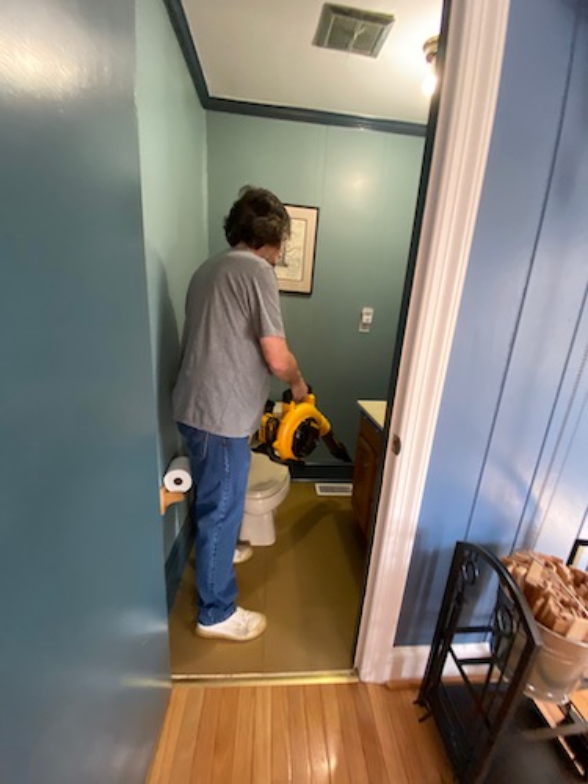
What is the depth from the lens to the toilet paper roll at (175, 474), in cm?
126.4
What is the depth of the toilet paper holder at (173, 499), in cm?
126.4
